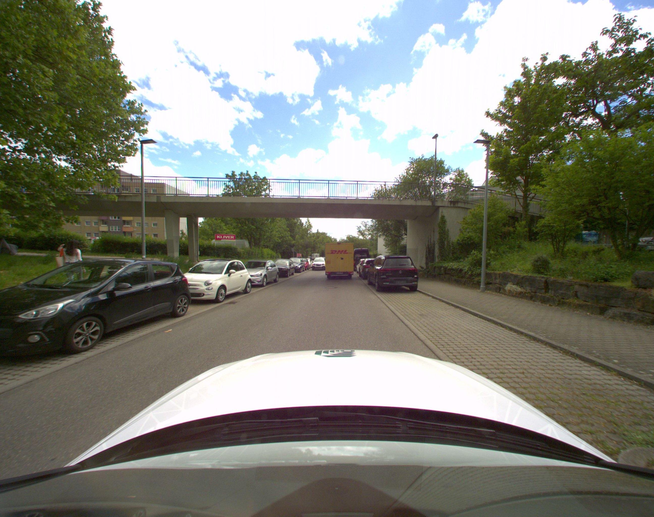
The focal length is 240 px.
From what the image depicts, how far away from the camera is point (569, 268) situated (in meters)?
7.99

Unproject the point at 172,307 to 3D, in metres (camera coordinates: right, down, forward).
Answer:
(-3.93, 1.22, 6.06)

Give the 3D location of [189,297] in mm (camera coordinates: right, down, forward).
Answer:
(-3993, 1108, 6855)

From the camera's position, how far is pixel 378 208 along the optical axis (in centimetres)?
1744

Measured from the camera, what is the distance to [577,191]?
771 cm

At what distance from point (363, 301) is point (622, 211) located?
8518 mm

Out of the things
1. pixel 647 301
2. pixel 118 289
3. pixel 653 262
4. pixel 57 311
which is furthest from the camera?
pixel 653 262

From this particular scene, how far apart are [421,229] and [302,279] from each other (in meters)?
10.4

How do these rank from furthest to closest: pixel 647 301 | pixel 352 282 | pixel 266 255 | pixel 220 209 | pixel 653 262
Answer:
1. pixel 266 255
2. pixel 220 209
3. pixel 352 282
4. pixel 653 262
5. pixel 647 301

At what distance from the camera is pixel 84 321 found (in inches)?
159

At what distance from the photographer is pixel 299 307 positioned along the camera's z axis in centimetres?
780

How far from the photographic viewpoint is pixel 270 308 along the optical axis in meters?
7.54

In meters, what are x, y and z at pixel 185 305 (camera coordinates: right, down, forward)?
(-3.93, 1.28, 6.58)

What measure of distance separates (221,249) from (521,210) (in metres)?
25.6

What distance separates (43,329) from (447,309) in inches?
330

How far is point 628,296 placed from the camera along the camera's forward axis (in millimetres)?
5411

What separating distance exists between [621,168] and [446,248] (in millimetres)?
10030

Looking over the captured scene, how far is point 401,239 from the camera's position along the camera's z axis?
97.6 feet

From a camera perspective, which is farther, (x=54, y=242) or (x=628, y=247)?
(x=54, y=242)

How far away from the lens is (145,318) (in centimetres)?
529

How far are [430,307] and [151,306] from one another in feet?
23.6

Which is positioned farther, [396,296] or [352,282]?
[352,282]

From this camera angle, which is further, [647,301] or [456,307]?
[456,307]
